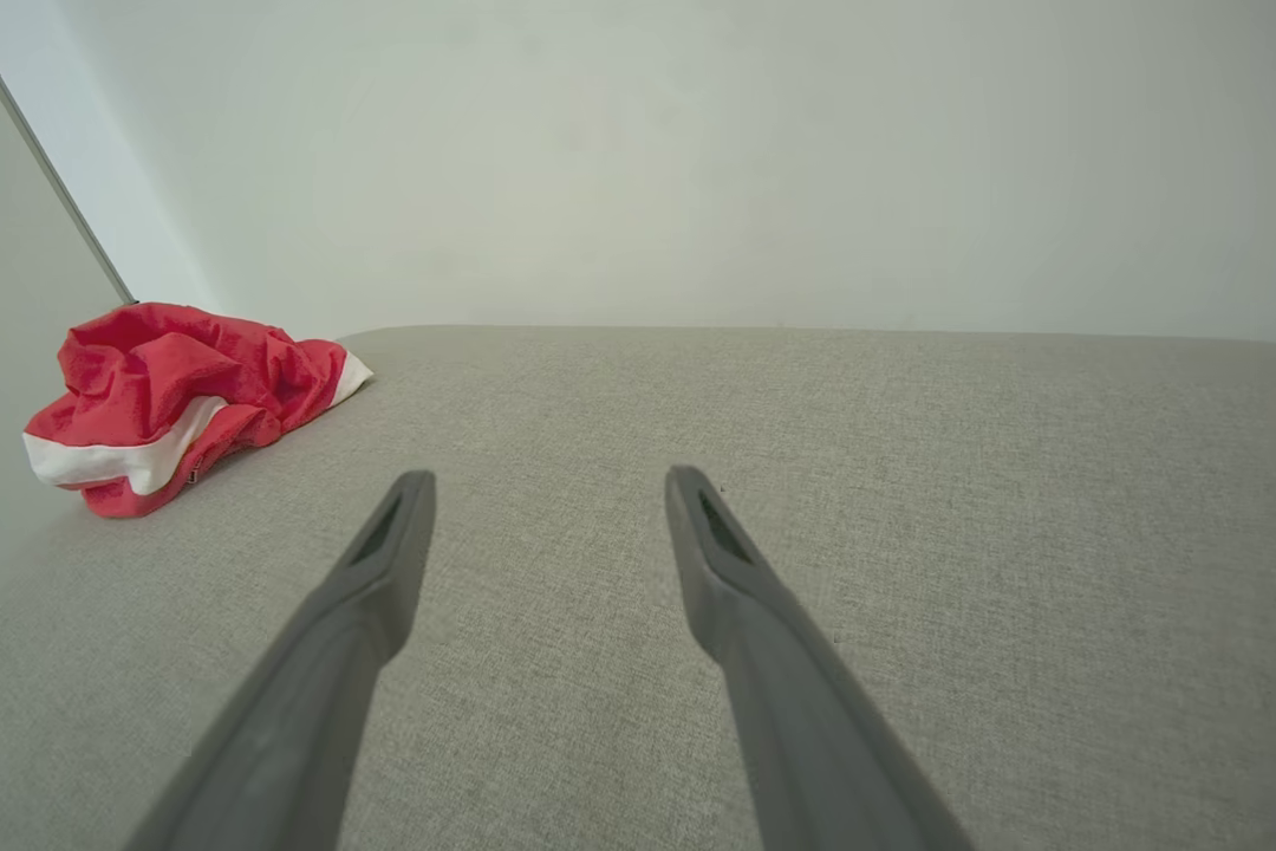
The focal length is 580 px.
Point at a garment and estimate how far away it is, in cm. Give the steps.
Location: (194, 382)
Edges: (32, 465), (274, 327)
Size in pixels = sqrt((274 - 32)^2 + (465 - 327)^2) = 279 px
Physical size ≈ 18.5 cm
Distance = focal length * physical size / size in pixels = 580 * 18.5 / 279 = 38.5 cm
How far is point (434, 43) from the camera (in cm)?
57.3
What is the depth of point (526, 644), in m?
0.212
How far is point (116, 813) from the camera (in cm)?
21.2
